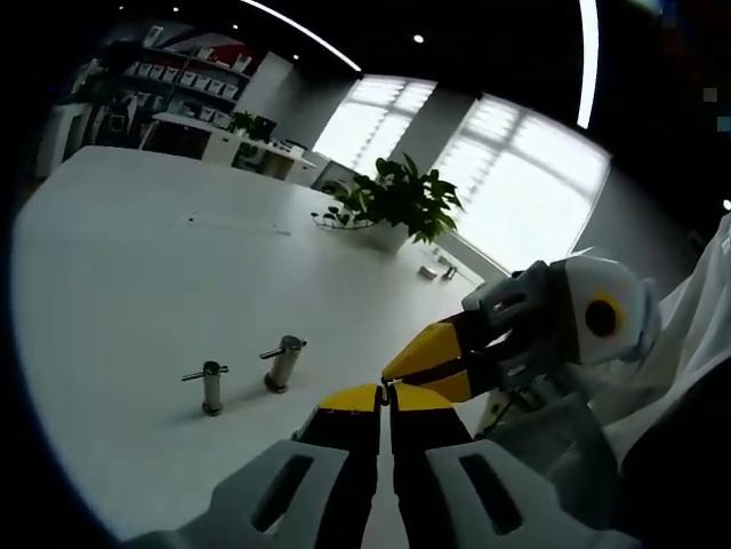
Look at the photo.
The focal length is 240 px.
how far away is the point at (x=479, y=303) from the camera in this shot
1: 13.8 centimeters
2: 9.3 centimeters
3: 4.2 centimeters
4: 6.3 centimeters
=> 1
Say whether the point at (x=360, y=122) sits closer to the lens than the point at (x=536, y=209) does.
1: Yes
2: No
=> 2
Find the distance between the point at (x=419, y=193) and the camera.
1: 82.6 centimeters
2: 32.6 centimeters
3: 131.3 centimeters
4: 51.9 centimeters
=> 1
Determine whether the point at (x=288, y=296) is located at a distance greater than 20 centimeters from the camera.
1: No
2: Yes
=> 2
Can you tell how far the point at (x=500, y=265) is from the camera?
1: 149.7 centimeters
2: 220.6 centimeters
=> 2
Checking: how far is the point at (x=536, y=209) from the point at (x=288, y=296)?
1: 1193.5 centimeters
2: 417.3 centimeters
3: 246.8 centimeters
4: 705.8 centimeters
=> 3
